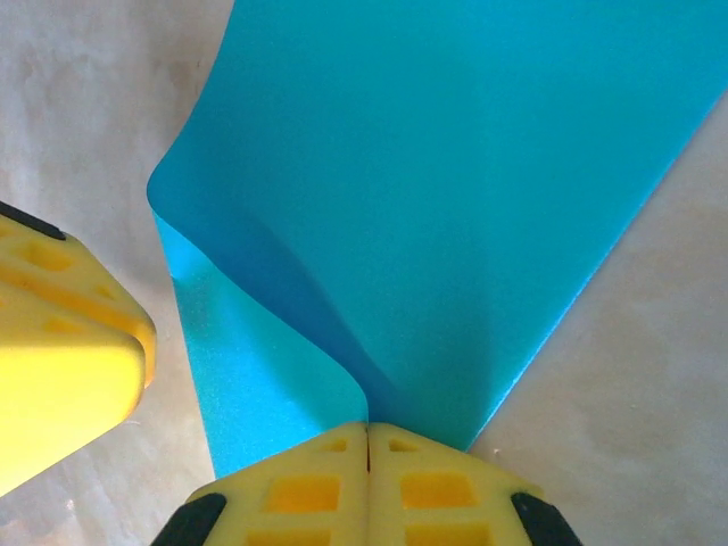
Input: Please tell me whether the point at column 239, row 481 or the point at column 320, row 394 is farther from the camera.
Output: point at column 320, row 394
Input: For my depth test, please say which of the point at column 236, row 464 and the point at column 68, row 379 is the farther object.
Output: point at column 236, row 464
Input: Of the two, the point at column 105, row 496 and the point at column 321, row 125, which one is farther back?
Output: point at column 105, row 496
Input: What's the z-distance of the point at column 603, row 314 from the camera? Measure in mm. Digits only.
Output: 68
